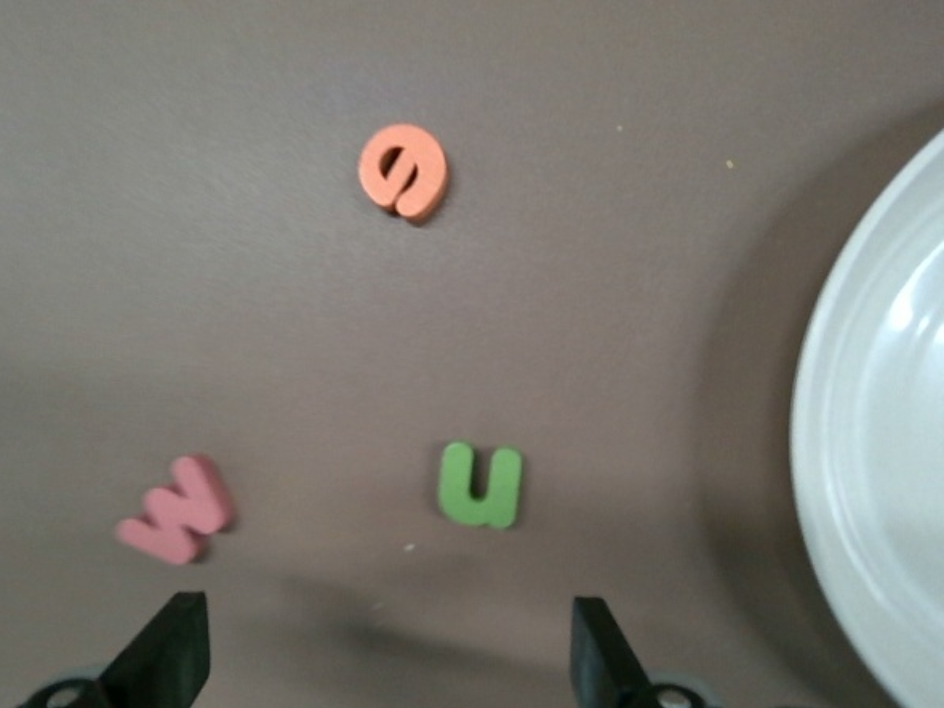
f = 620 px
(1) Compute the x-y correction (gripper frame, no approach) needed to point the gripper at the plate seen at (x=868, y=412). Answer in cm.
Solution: Aligning the claw with the plate seen at (x=868, y=412) in the gripper's own frame takes 12.8 cm right and 5.2 cm up.
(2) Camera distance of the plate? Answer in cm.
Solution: The z-distance from the camera to the plate is 16.6 cm.
